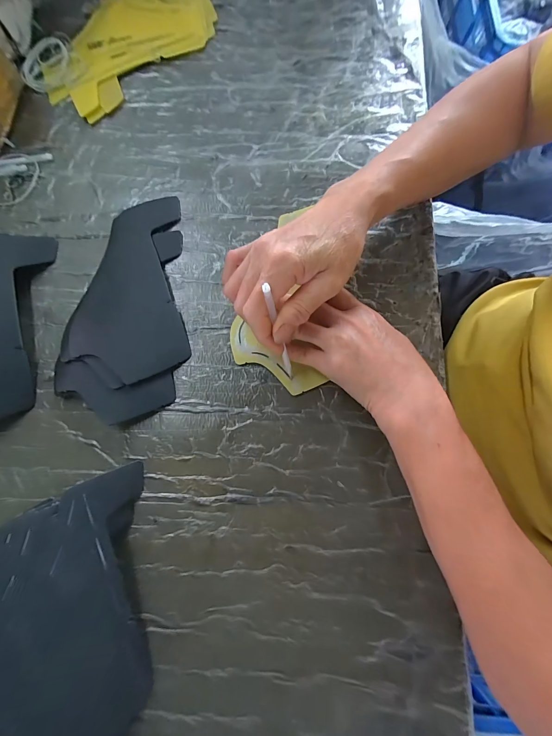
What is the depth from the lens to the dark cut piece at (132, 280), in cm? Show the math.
Edge pixels: (127, 208), (126, 385)
Physical size parallel to the image plane ≈ 17.5 cm
Apparent size = sqrt((127 - 126)^2 + (385 - 208)^2) = 177 px
Focal length ≈ 310 px
Distance from the camera = focal length * physical size / apparent size = 310 * 17.5 / 177 = 30.6 cm
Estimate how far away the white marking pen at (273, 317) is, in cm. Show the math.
Edge pixels: (264, 283), (289, 378)
Physical size parallel to the image plane ≈ 8.1 cm
Apparent size = sqrt((289 - 264)^2 + (378 - 283)^2) = 98 px
Distance from the camera = focal length * physical size / apparent size = 310 * 8.1 / 98 = 25.6 cm
